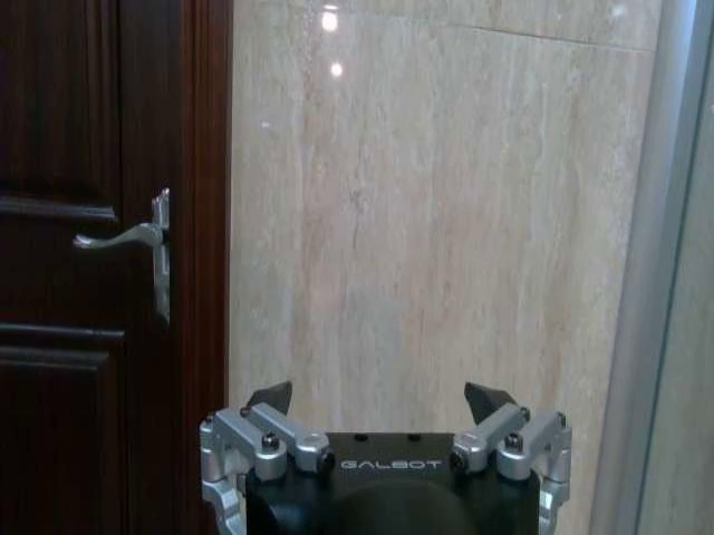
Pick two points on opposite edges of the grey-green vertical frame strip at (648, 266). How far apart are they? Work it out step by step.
True size ~ 5.8 cm
Opposite edges: (627, 264), (673, 270)
Size in the image = sqrt((673 - 627)**2 + (270 - 264)**2) = 46 px
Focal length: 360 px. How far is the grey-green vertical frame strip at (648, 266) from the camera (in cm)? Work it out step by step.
Distance = focal length * true size / size in the image = 360 * 5.8 / 46 = 45.4 cm
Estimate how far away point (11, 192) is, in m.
0.501
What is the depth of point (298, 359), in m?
0.455
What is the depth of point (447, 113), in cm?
42.4
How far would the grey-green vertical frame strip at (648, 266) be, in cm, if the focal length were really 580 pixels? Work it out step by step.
Distance = focal length * true size / size in the image = 580 * 5.8 / 46 = 73.1 cm
